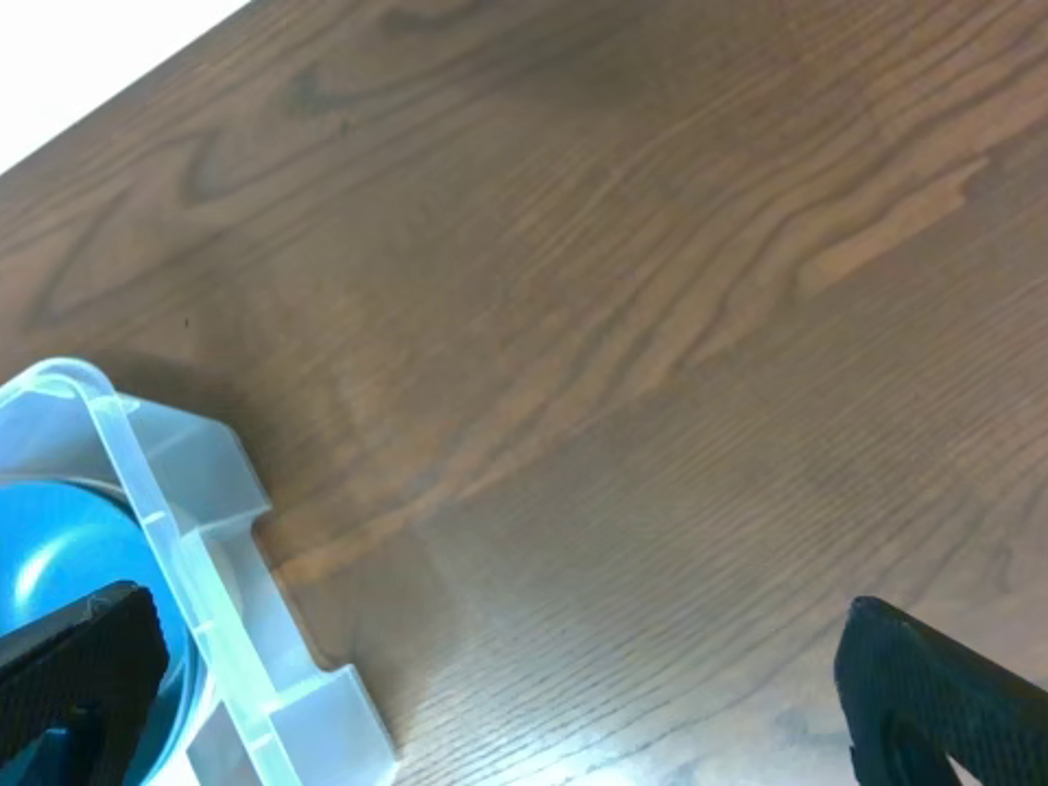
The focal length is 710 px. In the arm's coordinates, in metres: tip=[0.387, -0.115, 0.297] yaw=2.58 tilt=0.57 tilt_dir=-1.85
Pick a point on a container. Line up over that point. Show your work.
Container: pixel (293, 730)
Spot straight below the gripper: (588, 517)
Gap right in the picture ≈ -0.125 m
Gap up in the picture ≈ -0.089 m
Picture right, in the arm's axes = (cos(yaw), sin(yaw)) = (cos(2.58), sin(2.58)) = (-0.846, 0.533)
Picture up, in the arm's axes = (-sin(yaw), cos(yaw)) = (-0.533, -0.846)
Move = gap right × picture right + gap up × picture up = -0.125 × (-0.846, 0.533) + (-0.089) × (-0.533, -0.846) = (0.153, 0.009) m
Goal = tip + move = (0.387, -0.115) + (0.153, 0.009) = (0.540, -0.106) m
Length of the move = √(0.153² + 0.009²) = 0.153 m
Lined up before the move (within 0.02 m)? 0.153 ≥ 0.02, so no
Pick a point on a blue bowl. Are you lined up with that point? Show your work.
Blue bowl: pixel (42, 542)
Spot straight below the gripper: (588, 517)
Gap right in the picture ≈ -0.298 m
Gap up in the picture ≈ -0.016 m
Picture right, in the arm's axes = (cos(yaw), sin(yaw)) = (cos(2.58), sin(2.58)) = (-0.846, 0.533)
Picture up, in the arm's axes = (-sin(yaw), cos(yaw)) = (-0.533, -0.846)
Move = gap right × picture right + gap up × picture up = -0.298 × (-0.846, 0.533) + (-0.016) × (-0.533, -0.846) = (0.261, -0.145) m
Goal = tip + move = (0.387, -0.115) + (0.261, -0.145) = (0.648, -0.260) m
Length of the move = √(0.261² + (-0.145)²) = 0.299 m
Lined up (within 0.02 m)? 0.299 ≥ 0.02, so no
